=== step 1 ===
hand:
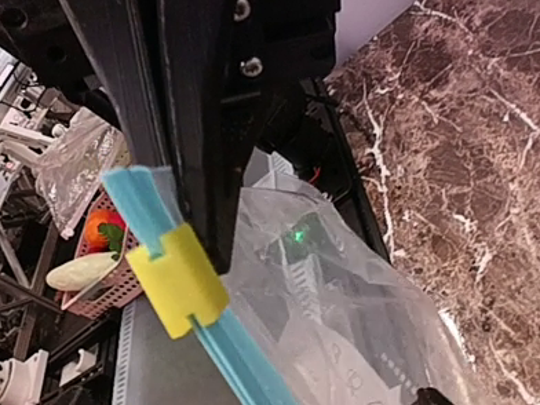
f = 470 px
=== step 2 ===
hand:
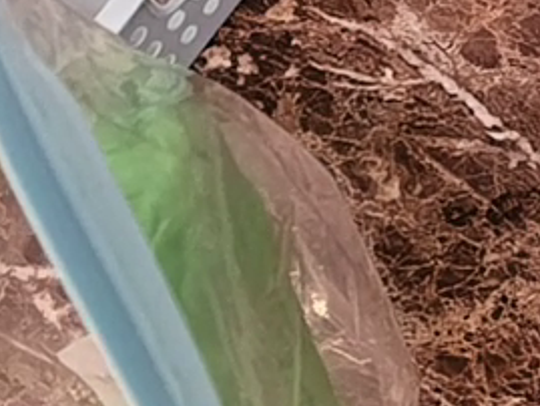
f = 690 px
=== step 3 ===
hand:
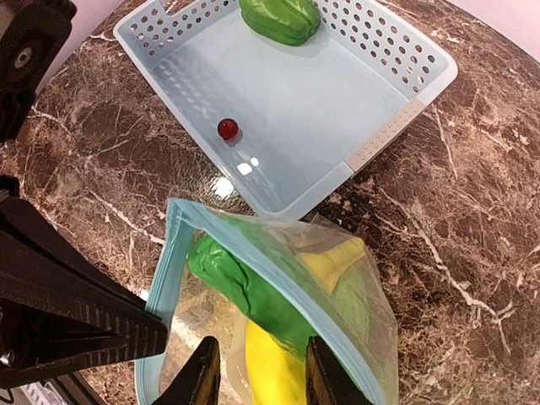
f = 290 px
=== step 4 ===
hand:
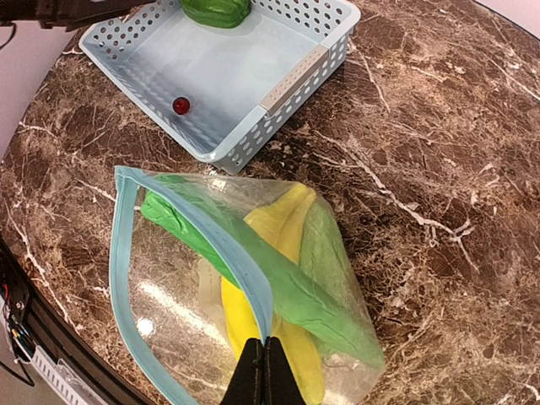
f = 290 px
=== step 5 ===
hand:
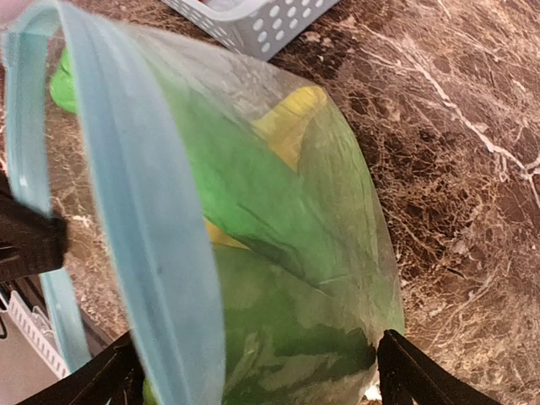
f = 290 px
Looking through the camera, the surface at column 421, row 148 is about 18.8 cm away.
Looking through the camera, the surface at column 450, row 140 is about 18.3 cm away.
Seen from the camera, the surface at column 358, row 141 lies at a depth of 19.8 cm.
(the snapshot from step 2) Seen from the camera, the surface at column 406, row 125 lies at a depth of 26.5 cm.
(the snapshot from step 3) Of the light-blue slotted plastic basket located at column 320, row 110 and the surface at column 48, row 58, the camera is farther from the light-blue slotted plastic basket located at column 320, row 110.
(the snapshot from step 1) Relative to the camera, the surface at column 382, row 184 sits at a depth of 51.4 cm.
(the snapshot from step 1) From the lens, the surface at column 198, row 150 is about 8.9 cm away.
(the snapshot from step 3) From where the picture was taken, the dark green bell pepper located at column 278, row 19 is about 26.3 cm away.
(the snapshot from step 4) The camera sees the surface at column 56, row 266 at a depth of 32.8 cm.
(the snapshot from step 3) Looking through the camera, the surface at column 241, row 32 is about 32.1 cm away.
